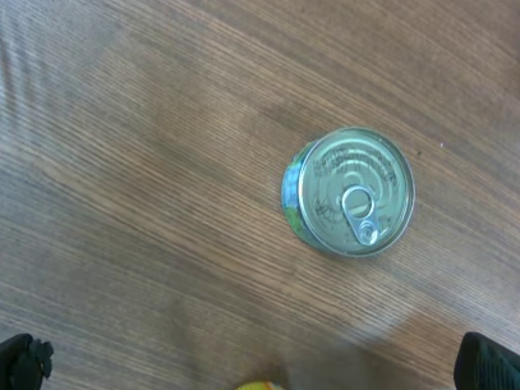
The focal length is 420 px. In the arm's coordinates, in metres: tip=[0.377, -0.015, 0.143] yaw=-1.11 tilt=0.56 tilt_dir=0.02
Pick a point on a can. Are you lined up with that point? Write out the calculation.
Can: pixel (346, 188)
Where the gripper would land: (180, 277)
Gap right in the image: about 0.092 m
Gap up in the image: about 0.053 m
Image right, in the arm's axes = (cos(yaw), sin(yaw)) = (cos(-1.11), sin(-1.11)) = (0.445, -0.896)
Image up, in the arm's axes = (-sin(yaw), cos(yaw)) = (0.896, 0.445)
Move = gap right * image right + gap up * image up = 0.092 * (0.445, -0.896) + 0.053 * (0.896, 0.445) = (0.088, -0.059) m
Goal = tip + move = (0.377, -0.015) + (0.088, -0.059) = (0.465, -0.074) m
Length of the move = sqrt(0.088^2 + (-0.059)^2) = 0.106 m
Lined up (within 0.02 m)? 0.106 >= 0.02, so no
